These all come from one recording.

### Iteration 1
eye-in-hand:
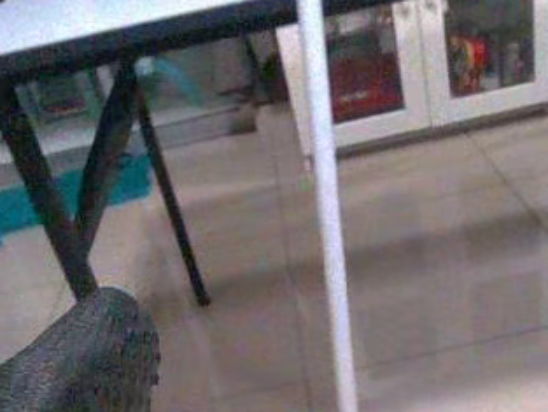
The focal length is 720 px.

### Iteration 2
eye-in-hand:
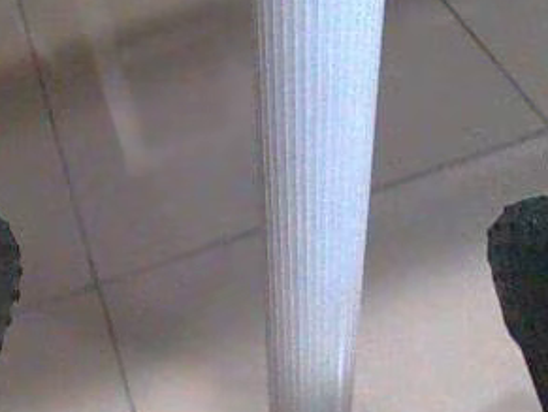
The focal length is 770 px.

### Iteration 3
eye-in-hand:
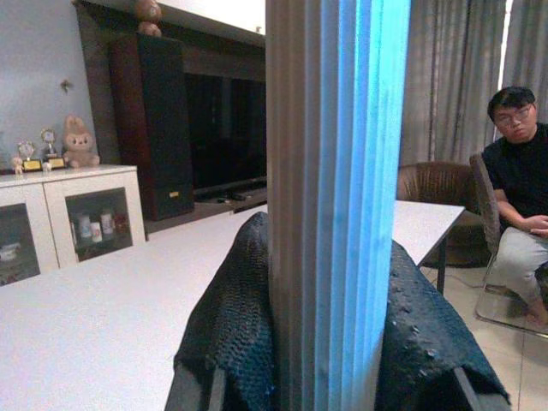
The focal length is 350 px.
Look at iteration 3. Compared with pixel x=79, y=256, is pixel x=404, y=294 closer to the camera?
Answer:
yes
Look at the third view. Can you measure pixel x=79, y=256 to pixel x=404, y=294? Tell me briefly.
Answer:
The actual distance between pixel x=79, y=256 and pixel x=404, y=294 is close to 143 cm.
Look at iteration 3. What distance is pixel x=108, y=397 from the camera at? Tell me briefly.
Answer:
The distance from the camera to pixel x=108, y=397 is 41 cm.
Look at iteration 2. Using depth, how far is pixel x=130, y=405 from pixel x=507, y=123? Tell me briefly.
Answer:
Going straight from pixel x=130, y=405 to pixel x=507, y=123 covers 53 cm.
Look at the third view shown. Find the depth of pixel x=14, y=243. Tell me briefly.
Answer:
Pixel x=14, y=243 sits 109 cm from the camera.
